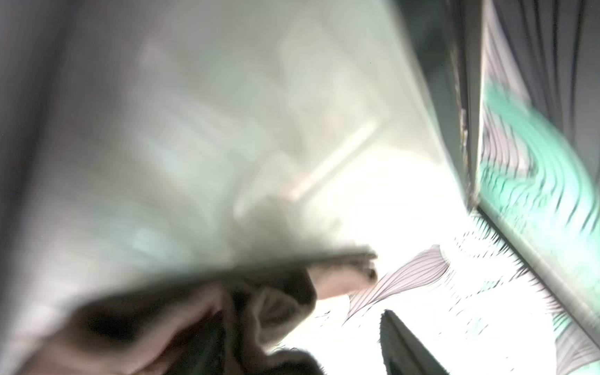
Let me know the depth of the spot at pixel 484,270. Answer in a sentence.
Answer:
The spot at pixel 484,270 lies at roughly 567 millimetres from the camera.
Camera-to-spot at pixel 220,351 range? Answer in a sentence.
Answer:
The spot at pixel 220,351 is at a depth of 82 millimetres.
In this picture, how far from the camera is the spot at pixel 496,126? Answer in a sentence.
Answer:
The spot at pixel 496,126 lies at roughly 209 millimetres from the camera.
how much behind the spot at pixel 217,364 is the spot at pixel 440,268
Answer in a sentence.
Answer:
Subtracting the depth of the spot at pixel 217,364 from that of the spot at pixel 440,268 gives 542 millimetres.
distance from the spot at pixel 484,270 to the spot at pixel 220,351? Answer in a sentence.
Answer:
Measured in 3D, the distance from the spot at pixel 484,270 to the spot at pixel 220,351 is 699 millimetres.
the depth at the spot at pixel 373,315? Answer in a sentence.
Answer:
Seen from the camera, the spot at pixel 373,315 lies at a depth of 708 millimetres.
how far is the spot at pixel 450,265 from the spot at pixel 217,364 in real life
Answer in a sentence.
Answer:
From the spot at pixel 217,364 to the spot at pixel 450,265 it is 694 millimetres.
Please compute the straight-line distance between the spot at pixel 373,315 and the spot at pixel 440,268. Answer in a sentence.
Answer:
The spot at pixel 440,268 lies at a distance from the spot at pixel 373,315 of about 238 millimetres.
